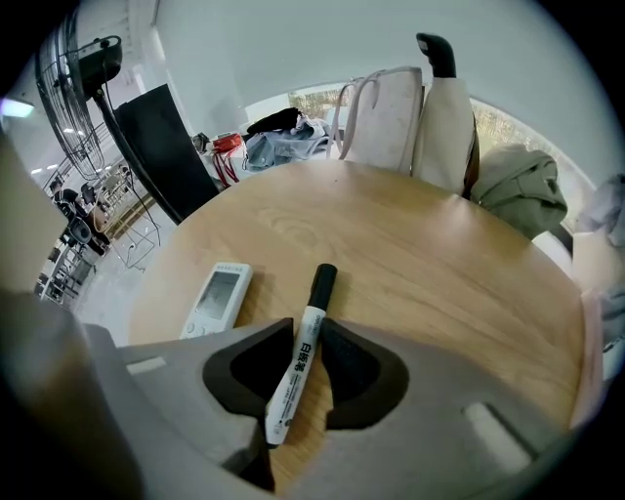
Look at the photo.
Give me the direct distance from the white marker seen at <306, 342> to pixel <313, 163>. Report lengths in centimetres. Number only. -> 31.6
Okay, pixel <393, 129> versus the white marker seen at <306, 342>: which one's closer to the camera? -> white marker seen at <306, 342>
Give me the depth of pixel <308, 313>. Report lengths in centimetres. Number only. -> 11.0
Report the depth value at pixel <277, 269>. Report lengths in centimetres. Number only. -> 14.3
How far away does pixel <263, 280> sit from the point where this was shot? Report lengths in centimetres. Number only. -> 13.7
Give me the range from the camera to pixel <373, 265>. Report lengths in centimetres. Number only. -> 12.9
